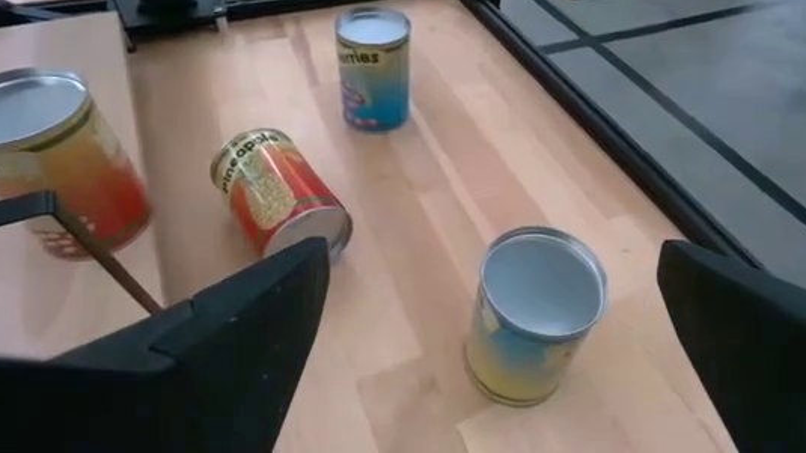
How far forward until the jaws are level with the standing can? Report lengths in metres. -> 0.114
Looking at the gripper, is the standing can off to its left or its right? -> right
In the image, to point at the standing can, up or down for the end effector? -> down
